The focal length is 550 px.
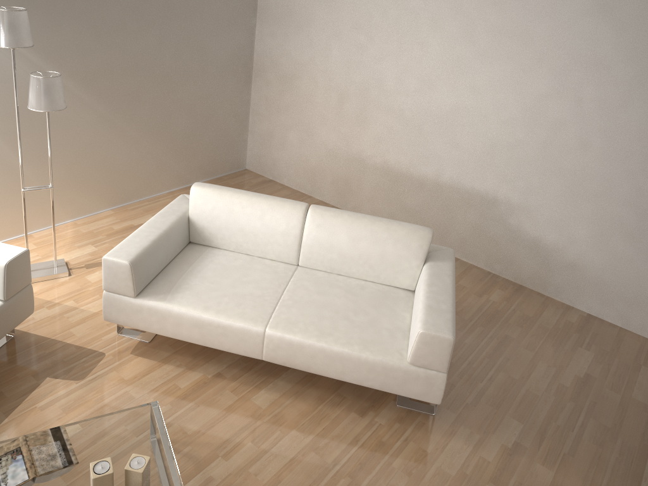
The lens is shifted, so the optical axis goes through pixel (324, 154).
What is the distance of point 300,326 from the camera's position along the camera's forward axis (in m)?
2.73

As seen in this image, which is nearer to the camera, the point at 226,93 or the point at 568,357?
the point at 568,357

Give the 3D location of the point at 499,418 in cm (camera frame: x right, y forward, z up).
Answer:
(90, 283, -135)

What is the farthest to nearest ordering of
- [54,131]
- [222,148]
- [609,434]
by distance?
1. [222,148]
2. [54,131]
3. [609,434]

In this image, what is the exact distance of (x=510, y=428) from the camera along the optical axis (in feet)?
9.11

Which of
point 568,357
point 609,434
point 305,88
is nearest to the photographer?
point 609,434

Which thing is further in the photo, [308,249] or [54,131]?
[54,131]

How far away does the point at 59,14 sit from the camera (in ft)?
12.2

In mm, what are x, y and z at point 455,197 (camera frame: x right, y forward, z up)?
(1025, 4305, -337)

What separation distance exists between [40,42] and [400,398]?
10.3 ft

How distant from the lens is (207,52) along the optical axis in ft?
15.9

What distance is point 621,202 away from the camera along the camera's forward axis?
3591 mm

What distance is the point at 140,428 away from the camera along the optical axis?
7.29ft

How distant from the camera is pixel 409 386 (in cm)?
261

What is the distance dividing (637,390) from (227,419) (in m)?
2.31

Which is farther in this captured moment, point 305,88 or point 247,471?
point 305,88

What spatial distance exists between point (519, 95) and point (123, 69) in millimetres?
2922

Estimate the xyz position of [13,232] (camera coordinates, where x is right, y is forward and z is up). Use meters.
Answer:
(-2.19, 3.91, -0.55)

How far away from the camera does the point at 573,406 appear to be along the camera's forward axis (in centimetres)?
298

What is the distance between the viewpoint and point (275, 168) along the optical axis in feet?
17.8

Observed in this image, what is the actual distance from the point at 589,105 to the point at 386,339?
2067 mm

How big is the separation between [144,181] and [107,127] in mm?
633

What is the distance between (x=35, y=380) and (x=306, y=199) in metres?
2.80
